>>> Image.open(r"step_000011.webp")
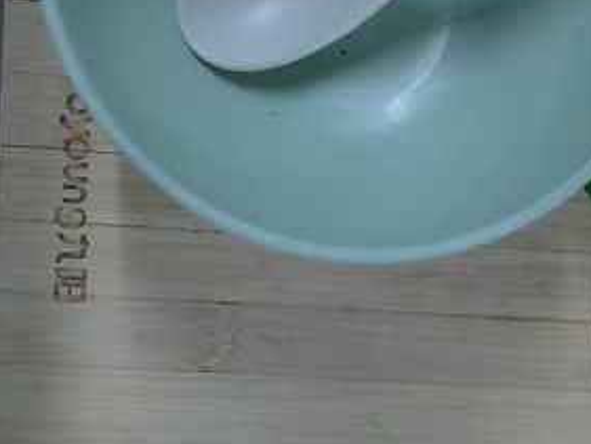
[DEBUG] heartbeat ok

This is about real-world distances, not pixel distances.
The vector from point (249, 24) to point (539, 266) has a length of 12.9 centimeters.
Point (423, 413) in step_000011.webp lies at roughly 31.0 centimeters from the camera.
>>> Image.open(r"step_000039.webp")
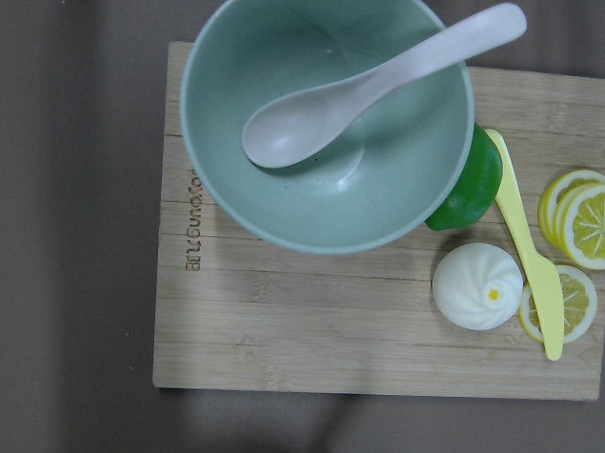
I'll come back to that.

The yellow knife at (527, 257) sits 31.3 centimeters from the camera.
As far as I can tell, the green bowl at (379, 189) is 24.2 centimeters from the camera.
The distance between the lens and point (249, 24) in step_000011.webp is 23.8 centimeters.
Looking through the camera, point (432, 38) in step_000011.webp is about 25.3 centimeters away.
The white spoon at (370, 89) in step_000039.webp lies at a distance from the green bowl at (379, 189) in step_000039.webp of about 5.4 centimeters.
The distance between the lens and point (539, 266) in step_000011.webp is 30.8 centimeters.
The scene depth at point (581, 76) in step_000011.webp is 22.1 centimeters.
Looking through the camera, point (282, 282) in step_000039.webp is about 30.8 centimeters away.
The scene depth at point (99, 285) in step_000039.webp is 31.6 centimeters.
